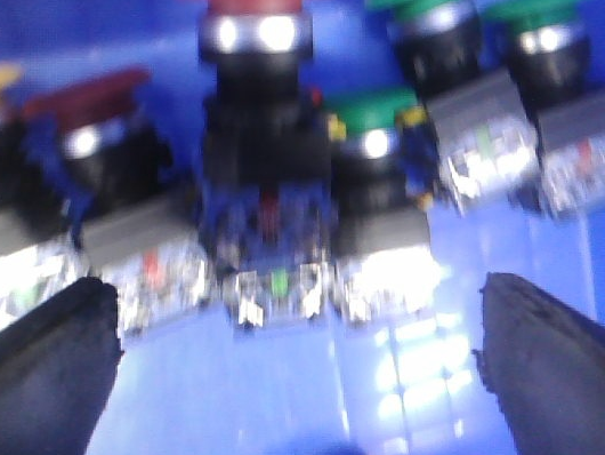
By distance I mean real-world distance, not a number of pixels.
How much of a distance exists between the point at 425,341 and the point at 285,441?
0.067 m

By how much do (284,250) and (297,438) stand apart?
105 mm

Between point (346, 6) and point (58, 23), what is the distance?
0.312ft

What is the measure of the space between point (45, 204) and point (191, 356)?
0.255 feet

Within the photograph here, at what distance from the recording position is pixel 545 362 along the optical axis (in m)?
0.090

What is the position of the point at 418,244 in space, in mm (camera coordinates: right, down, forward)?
(39, 5, 191)

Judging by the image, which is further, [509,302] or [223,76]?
[223,76]

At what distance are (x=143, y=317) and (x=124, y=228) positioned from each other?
29mm

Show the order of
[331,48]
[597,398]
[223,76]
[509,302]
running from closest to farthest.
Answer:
[597,398]
[509,302]
[223,76]
[331,48]

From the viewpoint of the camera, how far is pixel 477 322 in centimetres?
23.5

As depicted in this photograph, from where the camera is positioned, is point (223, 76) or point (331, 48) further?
point (331, 48)

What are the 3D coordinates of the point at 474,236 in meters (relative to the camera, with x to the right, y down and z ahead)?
(0.069, 0.003, 0.228)

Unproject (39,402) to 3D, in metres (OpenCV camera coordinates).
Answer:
(-0.037, 0.025, 0.082)

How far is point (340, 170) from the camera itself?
0.594 ft

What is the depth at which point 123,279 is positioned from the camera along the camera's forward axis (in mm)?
169

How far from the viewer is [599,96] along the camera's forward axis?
0.196 m

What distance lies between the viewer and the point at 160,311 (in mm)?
176

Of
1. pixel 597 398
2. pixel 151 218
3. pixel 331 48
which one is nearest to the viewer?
pixel 597 398

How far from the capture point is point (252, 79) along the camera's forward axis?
0.134m

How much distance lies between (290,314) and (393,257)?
0.128 ft

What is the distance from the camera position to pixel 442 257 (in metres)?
0.226

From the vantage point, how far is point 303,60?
137 mm
